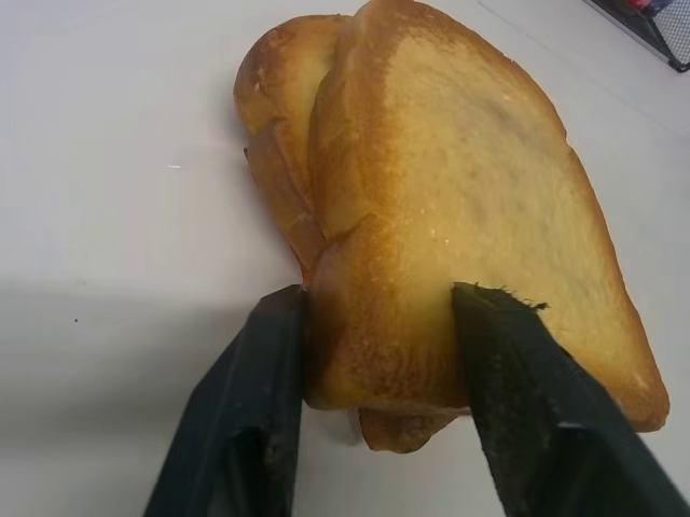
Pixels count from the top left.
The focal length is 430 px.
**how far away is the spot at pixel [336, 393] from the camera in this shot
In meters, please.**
0.087 meters

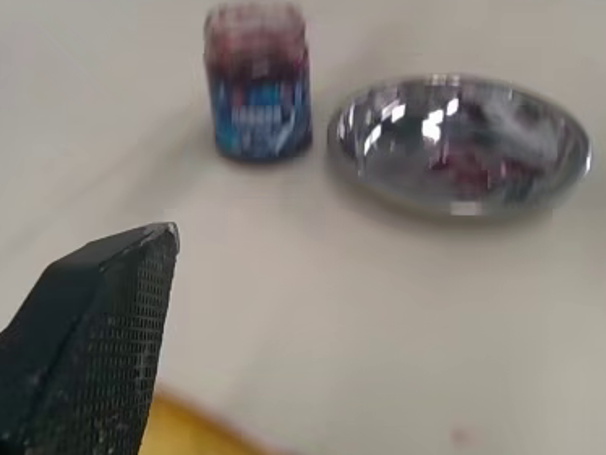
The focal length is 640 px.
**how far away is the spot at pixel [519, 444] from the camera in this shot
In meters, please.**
0.223 meters

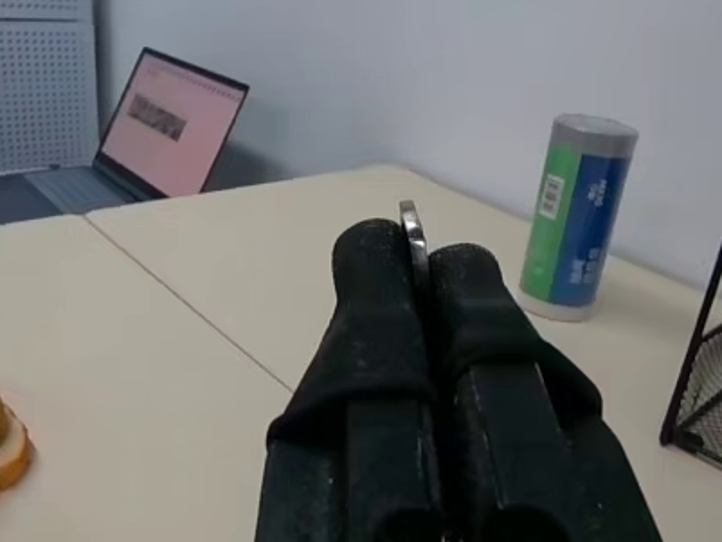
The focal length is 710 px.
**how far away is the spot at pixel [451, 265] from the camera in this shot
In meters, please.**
0.091 meters

